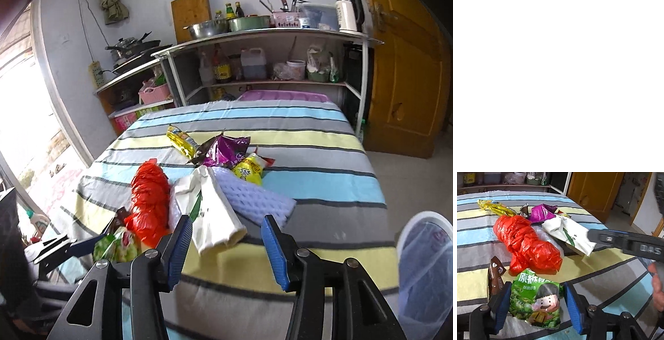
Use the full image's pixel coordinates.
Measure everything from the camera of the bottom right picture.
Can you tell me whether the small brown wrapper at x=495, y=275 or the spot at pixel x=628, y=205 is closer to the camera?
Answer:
Going with the small brown wrapper at x=495, y=275.
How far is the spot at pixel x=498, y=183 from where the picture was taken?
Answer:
Its depth is about 86.2cm.
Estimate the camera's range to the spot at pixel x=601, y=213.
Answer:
Roughly 156.6cm from the viewpoint.
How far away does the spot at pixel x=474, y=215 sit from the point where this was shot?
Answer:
22.2cm or so.
